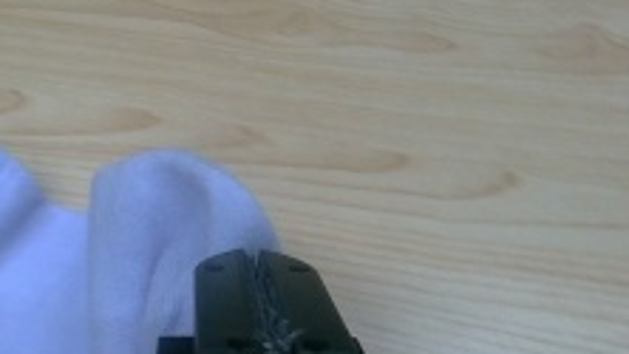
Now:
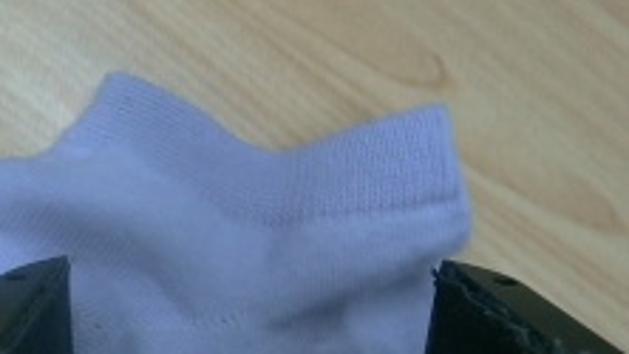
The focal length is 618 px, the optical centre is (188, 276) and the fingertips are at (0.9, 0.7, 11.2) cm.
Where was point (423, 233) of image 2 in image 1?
[1, 190]
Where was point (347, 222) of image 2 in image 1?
out of view
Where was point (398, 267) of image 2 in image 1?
[1, 214]
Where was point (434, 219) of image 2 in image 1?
[1, 180]
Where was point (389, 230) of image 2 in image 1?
out of view
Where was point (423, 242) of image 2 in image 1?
[4, 193]
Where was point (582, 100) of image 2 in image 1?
[112, 67]
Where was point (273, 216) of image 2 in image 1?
out of view
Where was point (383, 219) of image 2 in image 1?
out of view
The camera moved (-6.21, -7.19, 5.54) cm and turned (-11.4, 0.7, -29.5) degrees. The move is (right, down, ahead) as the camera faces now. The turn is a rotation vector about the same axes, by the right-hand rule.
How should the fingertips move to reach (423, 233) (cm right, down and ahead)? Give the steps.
In image 1: (1, 190)
Lens distortion: small
With the camera's turn undone = (1, 190) rotated by (11.4, -0.7, 29.5) degrees = (84, -26)
Disparity in x = 84 - 423 = -339 px
Pixels from centre = 84 - 188 = -104 px
Depth = (focal length * move right - pixels from centre * move ahead) / disparity = (618 * (-6.21) - (-104) * 5.54) / (-339) = (-3837.78 - (-576.16)) / (-339) = -3261.62 / (-339) = 9.6 cm
Right of the camera = (x - centre x) * depth / focal length = (423 - 188) * 9.6 / 618 = 3.7 cm
Down from the camera = (y - centre y) * depth / focal length = (233 - 276) * 9.6 / 618 = -0.7 cm
From the fingertips = (right, down, depth) - fingertips = (3.7, -0.7, 9.6) - (0.9, 0.7, 11.2) = (2.8, -1.4, -1.6) cm
Between the fingers? maybe
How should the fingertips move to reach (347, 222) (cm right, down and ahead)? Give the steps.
In image 1: out of view, so can't triangulate
Depth by eye ~ 10.3 cm
Right of the camera = (x - centre x) * depth / focal length = (347 - 188) * 10.3 / 618 = 2.6 cm
Down from the camera = (y - centre y) * depth / focal length = (222 - 276) * 10.3 / 618 = -0.9 cm
From the fingertips = (right, down, depth) - fingertips = (2.6, -0.9, 10.3) - (0.9, 0.7, 11.2) = (1.7, -1.6, -0.9) cm
Between the fingers? maybe
